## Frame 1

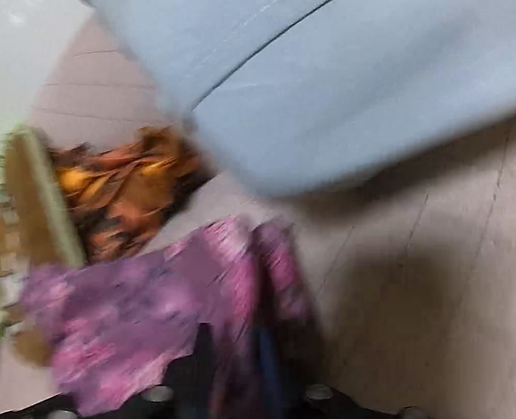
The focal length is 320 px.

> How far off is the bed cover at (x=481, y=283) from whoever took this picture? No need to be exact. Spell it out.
Ninety-eight millimetres.
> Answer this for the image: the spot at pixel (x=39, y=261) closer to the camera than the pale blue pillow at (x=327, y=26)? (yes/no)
No.
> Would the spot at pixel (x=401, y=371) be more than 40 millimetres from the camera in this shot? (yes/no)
Yes.
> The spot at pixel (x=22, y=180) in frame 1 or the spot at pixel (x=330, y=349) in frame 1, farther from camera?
The spot at pixel (x=22, y=180) in frame 1.
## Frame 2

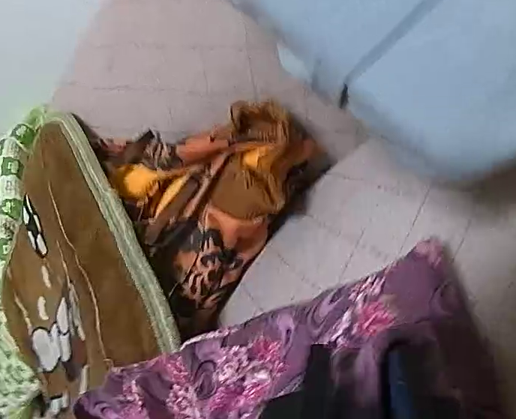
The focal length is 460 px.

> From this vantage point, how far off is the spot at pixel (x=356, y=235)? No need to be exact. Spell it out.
Two hundred forty-six millimetres.
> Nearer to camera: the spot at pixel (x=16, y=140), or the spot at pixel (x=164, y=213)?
The spot at pixel (x=164, y=213).
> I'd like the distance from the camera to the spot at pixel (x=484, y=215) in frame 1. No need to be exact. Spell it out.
One hundred ten millimetres.
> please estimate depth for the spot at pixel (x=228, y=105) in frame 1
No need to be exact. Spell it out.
Ninety-two millimetres.
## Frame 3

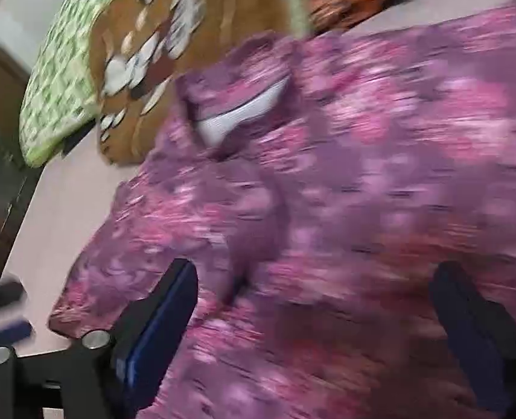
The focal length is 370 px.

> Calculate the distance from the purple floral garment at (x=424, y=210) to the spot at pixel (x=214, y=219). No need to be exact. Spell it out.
One hundred twenty-five millimetres.
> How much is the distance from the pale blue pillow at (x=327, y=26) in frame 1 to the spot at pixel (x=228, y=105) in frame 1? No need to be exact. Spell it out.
Thirty-eight millimetres.
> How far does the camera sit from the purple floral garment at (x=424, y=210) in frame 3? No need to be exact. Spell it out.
One hundred eighty-two millimetres.
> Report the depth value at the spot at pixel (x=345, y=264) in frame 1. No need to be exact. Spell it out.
One hundred forty-six millimetres.
